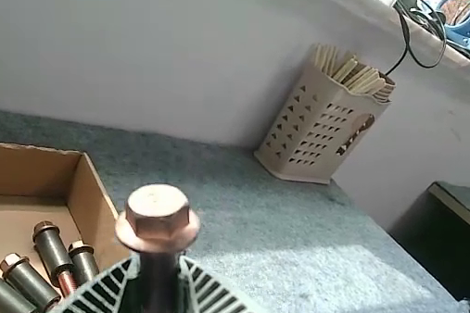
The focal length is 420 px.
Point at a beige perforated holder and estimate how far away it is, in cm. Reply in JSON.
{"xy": [324, 118], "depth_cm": 53.8}
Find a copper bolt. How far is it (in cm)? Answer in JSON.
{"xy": [158, 222], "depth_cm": 10.5}
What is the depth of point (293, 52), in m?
0.55
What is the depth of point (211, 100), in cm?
55.5
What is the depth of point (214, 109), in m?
0.57
